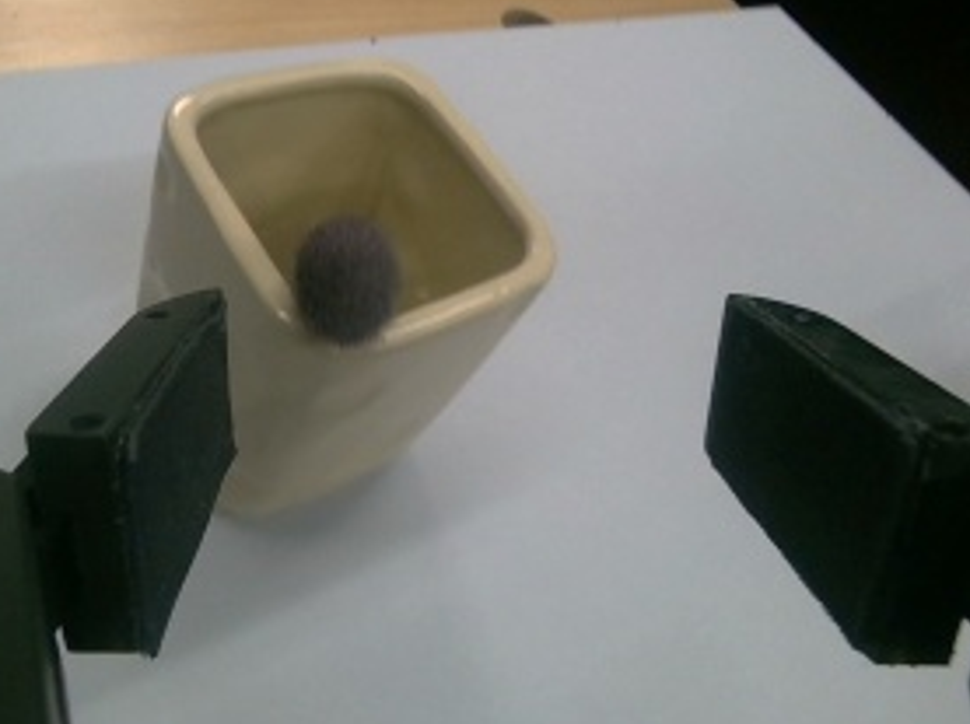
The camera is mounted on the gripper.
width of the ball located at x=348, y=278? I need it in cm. 1.9 centimetres.
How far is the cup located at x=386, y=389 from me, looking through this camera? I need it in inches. 7.4 inches.
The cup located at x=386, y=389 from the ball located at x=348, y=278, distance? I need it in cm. 5.9 centimetres.
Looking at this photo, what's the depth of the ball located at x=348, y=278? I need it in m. 0.134 metres.
